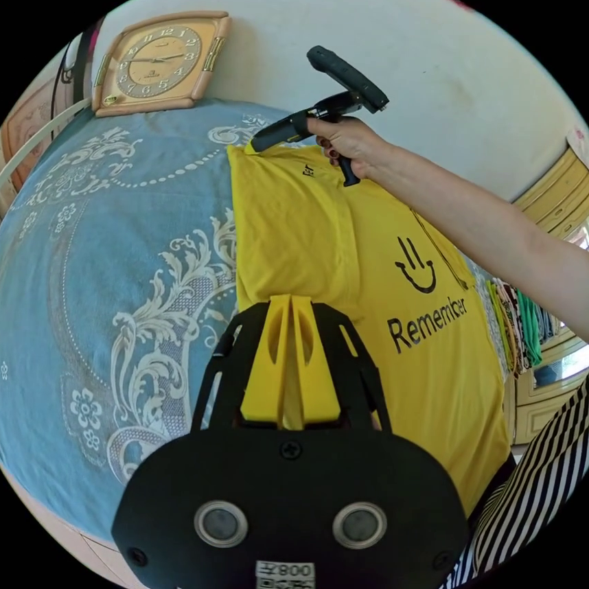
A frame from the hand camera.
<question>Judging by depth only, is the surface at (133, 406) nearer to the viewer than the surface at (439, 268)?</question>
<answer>Yes.</answer>
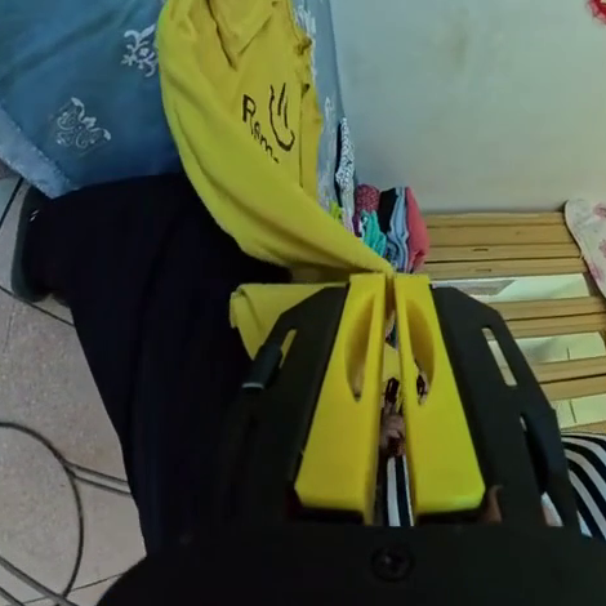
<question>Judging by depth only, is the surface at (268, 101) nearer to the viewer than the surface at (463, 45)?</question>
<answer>Yes.</answer>
